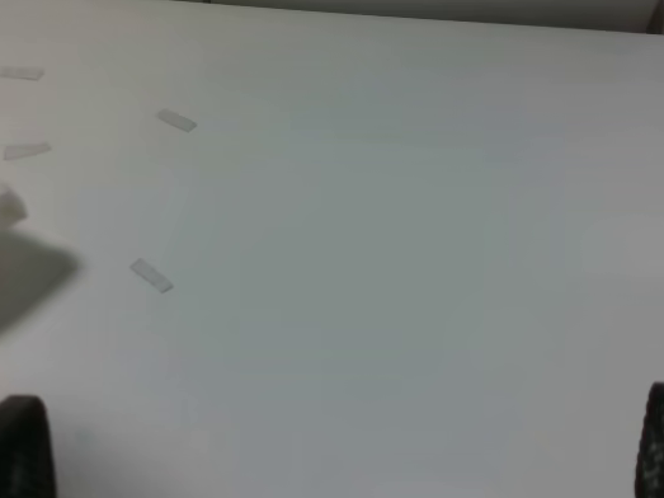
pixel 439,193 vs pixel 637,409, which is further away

Pixel 439,193, by depth.

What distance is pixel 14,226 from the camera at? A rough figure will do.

48 centimetres.

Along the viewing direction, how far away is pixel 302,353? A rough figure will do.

Roughly 44 centimetres.

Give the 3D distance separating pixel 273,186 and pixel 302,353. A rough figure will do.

It comes to 14 centimetres.

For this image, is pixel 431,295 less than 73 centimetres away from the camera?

yep

